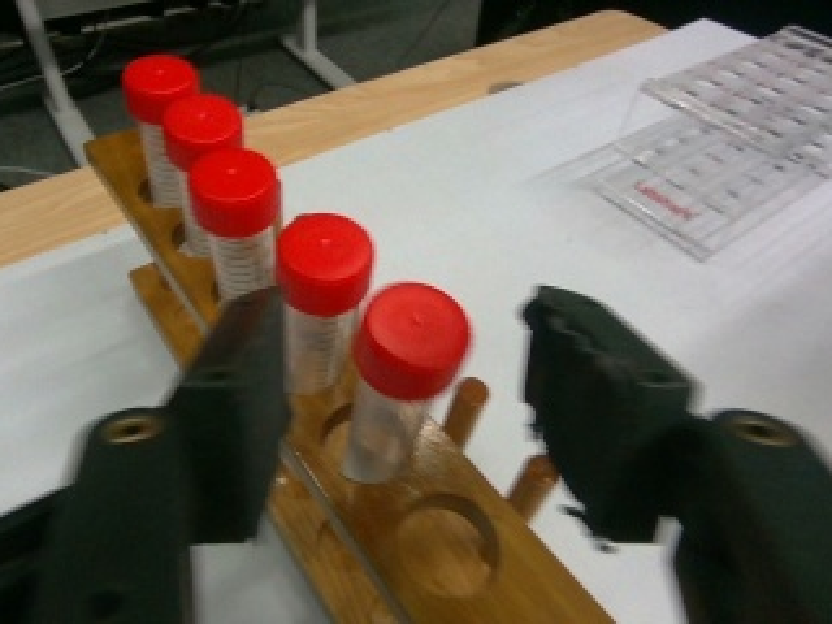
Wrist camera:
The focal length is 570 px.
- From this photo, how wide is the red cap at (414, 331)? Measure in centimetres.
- 1.6cm
